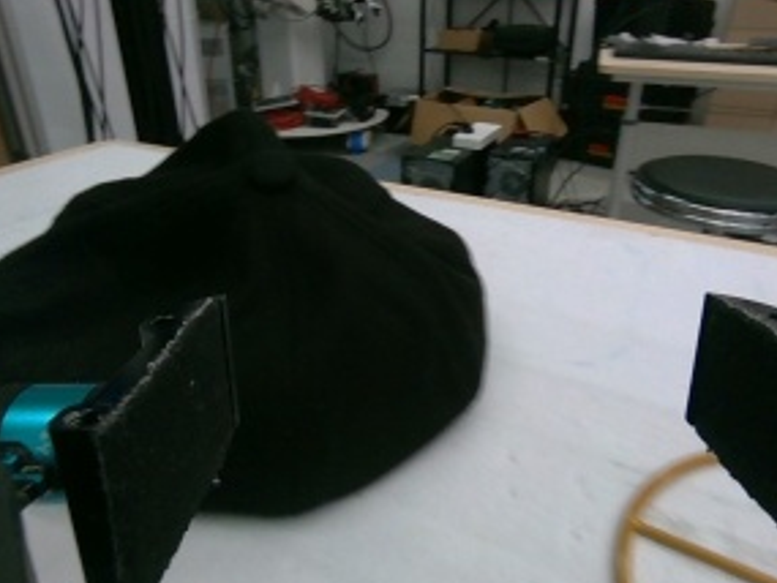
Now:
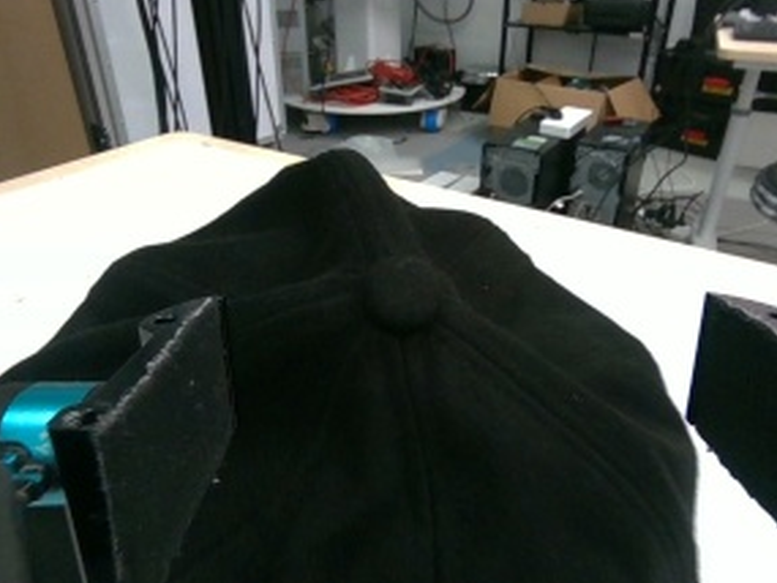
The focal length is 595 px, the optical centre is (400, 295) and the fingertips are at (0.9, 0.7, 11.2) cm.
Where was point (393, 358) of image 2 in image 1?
[265, 208]
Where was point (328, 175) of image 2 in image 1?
[232, 124]
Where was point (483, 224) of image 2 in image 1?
[352, 166]
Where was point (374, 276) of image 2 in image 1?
[253, 161]
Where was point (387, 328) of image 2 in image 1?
[260, 189]
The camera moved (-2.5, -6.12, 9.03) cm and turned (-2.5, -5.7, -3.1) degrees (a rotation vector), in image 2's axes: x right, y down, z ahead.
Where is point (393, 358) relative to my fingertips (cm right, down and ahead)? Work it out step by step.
Match in image 1: (265, 208)
Lens distortion: small
Without the rotation = (265, 208) rotated by (2.5, 5.7, 3.1) degrees = (331, 177)
Disparity in y = 177 − 358 = -181 px
Pixels from centre = 177 − 295 = -118 px
Depth = (focal length × move down − pixels from centre × move ahead) ÷ disparity = (595 × (-6.12) − (-118) × 9.03) ÷ (-181) = (-3641.4 − (-1065.54)) ÷ (-181) = -2575.86 ÷ (-181) = 14.2 cm
Right of the camera = (x − centre x) × depth ÷ focal length = (393 − 400) × 14.2 ÷ 595 = -0.2 cm
Down from the camera = (y − centre y) × depth ÷ focal length = (358 − 295) × 14.2 ÷ 595 = 1.5 cm
From the fingertips = (right, down, depth) − fingertips = (-0.2, 1.5, 14.2) − (0.9, 0.7, 11.2) = (-1.1, 0.8, 3.0) cm
Is that point where the fingertips would close? no
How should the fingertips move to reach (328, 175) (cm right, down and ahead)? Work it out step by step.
Match in image 1: (232, 124)
Lens distortion: small
Without the rotation = (232, 124) rotated by (2.5, 5.7, 3.1) degrees = (303, 92)
Disparity in y = 92 − 175 = -83 px
Pixels from centre = 92 − 295 = -203 px
Depth = (focal length × move down − pixels from centre × move ahead) ÷ disparity = (595 × (-6.12) − (-203) × 9.03) ÷ (-83) = (-3641.4 − (-1833.09)) ÷ (-83) = -1808.31 ÷ (-83) = 21.8 cm
Right of the camera = (x − centre x) × depth ÷ focal length = (328 − 400) × 21.8 ÷ 595 = -2.6 cm
Down from the camera = (y − centre y) × depth ÷ focal length = (175 − 295) × 21.8 ÷ 595 = -4.4 cm
From the fingertips = (right, down, depth) − fingertips = (-2.6, -4.4, 21.8) − (0.9, 0.7, 11.2) = (-3.5, -5.1, 10.6) cm
Is that point where the fingertips would close? no
